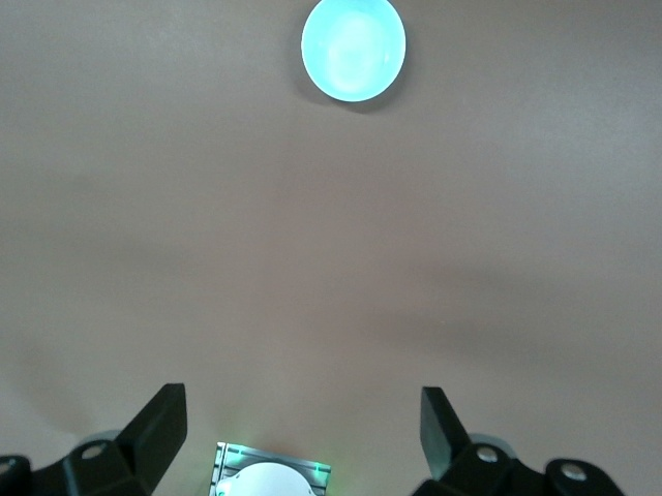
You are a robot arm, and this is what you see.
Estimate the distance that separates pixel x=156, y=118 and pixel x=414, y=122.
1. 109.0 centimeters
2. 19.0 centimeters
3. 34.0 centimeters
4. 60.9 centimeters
3
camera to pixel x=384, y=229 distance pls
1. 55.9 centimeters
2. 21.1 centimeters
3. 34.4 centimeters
1
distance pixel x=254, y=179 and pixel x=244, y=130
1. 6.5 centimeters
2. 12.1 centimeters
1
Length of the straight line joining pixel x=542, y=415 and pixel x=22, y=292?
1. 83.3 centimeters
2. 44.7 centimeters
1
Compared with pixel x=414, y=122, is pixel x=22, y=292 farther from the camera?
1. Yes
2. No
1
